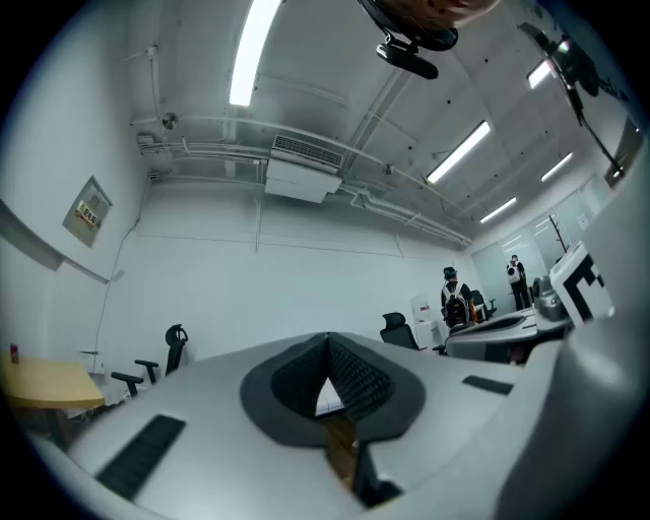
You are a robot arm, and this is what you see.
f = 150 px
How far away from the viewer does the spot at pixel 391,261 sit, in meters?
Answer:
Approx. 2.59m
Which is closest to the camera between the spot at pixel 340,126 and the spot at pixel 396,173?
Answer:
The spot at pixel 340,126
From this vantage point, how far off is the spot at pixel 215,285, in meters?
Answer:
Approx. 1.38m
